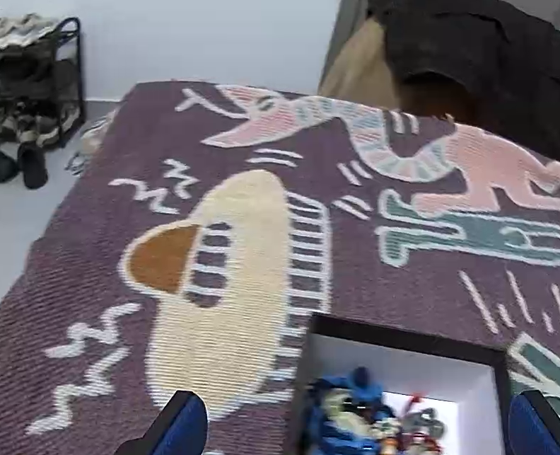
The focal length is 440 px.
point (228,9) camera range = 151.4cm
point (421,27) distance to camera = 58.5cm
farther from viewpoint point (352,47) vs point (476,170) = Point (352,47)
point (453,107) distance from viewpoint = 62.2cm
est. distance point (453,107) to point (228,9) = 119.9cm
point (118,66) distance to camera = 166.3cm
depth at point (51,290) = 24.7cm
